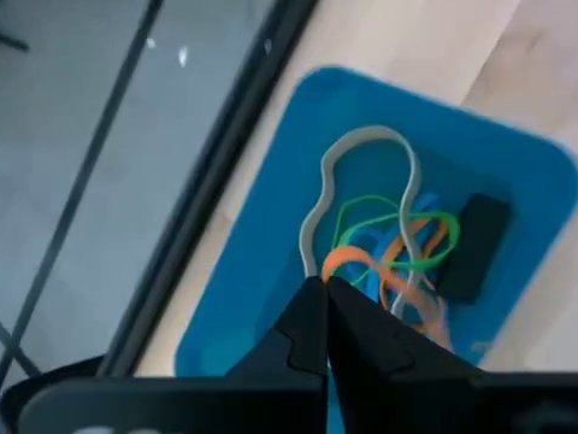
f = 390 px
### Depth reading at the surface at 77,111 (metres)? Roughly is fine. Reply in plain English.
The range from the camera to the surface at 77,111 is 1.6m.

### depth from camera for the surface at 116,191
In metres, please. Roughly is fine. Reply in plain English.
Looking through the camera, the surface at 116,191 is about 1.5m away.

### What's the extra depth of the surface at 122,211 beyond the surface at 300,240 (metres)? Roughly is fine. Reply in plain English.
The difference in camera distance, the surface at 122,211 minus the surface at 300,240, is 1.2m.

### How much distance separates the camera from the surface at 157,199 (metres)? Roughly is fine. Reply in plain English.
Measured from the camera, the surface at 157,199 is 1.4m away.

